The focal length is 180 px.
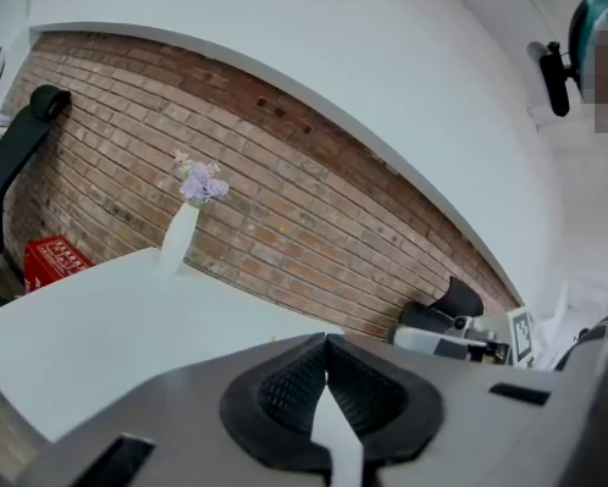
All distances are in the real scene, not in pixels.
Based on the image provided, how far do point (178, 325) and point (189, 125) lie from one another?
2.117ft

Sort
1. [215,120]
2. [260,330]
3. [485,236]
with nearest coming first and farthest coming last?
[260,330] < [215,120] < [485,236]

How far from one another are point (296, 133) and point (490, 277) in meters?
1.55

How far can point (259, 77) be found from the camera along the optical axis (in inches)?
20.26

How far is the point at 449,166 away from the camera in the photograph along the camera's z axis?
1.898 feet

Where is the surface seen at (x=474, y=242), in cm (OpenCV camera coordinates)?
(91.2, -0.5, 75.4)

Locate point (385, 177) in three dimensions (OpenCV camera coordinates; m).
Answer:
(0.330, -0.275, 0.689)

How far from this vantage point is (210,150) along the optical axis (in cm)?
58.0

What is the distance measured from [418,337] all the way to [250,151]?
2.234ft

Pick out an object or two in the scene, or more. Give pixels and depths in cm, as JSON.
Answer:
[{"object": "brick wall", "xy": [300, 223], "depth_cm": 66.8}]

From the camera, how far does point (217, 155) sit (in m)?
0.59

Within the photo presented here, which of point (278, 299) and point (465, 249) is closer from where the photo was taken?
point (278, 299)

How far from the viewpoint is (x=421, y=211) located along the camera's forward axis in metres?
0.74

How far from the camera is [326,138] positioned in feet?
2.07

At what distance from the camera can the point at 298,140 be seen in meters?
0.62

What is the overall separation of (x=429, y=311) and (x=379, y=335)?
0.888 feet

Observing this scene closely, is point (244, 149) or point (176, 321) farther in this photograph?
point (244, 149)

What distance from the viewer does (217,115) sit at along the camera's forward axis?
56.1cm
